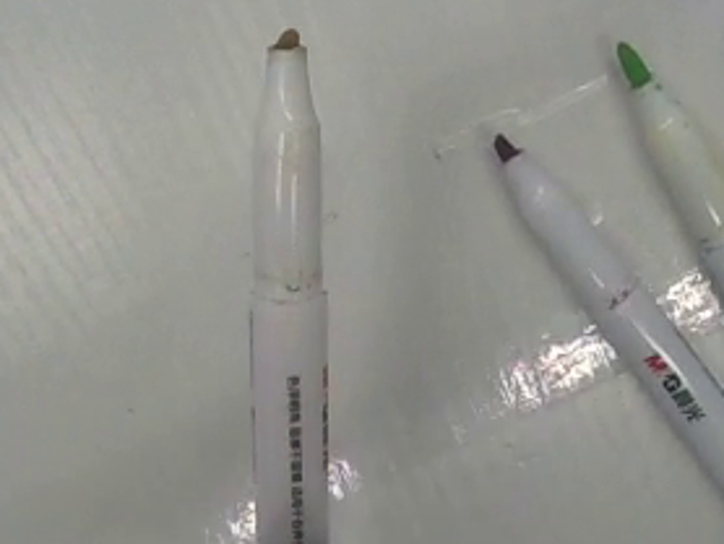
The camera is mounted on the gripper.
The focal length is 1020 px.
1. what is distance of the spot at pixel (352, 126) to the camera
Approximately 6.5 in
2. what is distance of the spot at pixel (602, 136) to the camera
Approximately 6.6 in
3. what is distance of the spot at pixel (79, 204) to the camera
Approximately 6.6 in
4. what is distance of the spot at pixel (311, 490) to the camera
Approximately 5.0 in
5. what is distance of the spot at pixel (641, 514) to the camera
Approximately 7.2 in
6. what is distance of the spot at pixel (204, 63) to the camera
Approximately 6.4 in
